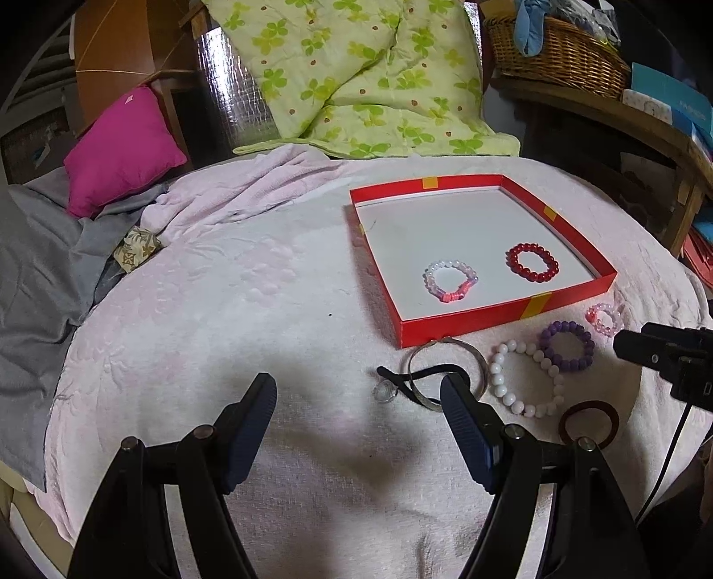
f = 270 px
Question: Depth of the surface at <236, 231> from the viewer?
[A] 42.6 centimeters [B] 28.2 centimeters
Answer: [A]

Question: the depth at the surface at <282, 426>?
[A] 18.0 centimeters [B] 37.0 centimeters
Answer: [A]

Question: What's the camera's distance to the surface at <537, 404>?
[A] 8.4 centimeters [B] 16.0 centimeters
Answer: [B]

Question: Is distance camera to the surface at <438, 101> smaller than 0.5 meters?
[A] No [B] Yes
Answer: [A]

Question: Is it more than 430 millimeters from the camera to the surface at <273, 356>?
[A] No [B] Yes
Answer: [A]

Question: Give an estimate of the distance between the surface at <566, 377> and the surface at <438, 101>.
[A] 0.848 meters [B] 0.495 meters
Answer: [A]

